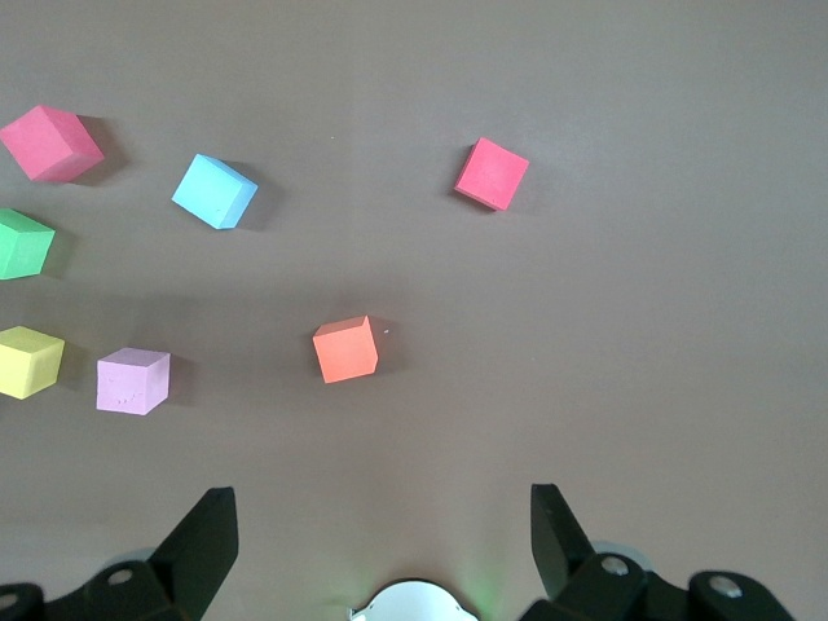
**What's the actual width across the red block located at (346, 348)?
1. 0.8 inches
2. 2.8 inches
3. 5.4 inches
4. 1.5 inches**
2

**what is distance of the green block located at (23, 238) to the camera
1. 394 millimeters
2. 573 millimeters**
2

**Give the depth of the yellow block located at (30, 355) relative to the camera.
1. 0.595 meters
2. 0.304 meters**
1

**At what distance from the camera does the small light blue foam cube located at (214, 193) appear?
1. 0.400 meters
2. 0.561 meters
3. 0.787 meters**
2

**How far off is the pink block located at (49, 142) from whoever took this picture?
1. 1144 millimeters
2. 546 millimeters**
2

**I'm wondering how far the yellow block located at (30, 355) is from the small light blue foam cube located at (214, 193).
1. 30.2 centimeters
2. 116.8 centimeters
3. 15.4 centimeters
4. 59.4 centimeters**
1

